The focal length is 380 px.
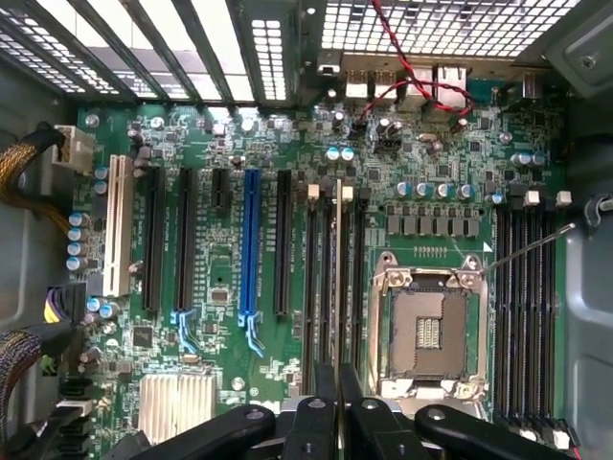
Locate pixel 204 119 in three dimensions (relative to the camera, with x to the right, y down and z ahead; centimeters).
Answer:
(-6.6, -7.5, 24.6)

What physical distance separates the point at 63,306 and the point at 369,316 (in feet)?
0.596

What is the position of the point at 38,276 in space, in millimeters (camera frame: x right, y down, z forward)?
(-158, 25, 221)

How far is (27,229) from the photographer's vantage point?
21.1cm

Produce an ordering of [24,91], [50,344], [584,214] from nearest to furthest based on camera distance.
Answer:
[50,344]
[24,91]
[584,214]

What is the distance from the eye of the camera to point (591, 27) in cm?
17.2

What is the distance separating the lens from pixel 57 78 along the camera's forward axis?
0.694 ft

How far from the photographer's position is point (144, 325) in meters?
0.240

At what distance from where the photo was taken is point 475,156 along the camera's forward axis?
0.817 feet

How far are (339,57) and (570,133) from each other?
160mm

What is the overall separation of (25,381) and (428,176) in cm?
27.6

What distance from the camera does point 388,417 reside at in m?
0.095

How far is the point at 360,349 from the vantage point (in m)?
0.239

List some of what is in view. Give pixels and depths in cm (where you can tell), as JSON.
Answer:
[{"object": "empty CPU socket", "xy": [426, 327], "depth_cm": 24.4}, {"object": "ram", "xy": [337, 288]}]

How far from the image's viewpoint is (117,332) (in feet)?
0.785

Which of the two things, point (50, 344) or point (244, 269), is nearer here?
point (50, 344)

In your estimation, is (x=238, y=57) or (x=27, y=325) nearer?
(x=238, y=57)

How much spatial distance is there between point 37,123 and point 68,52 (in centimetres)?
6.0
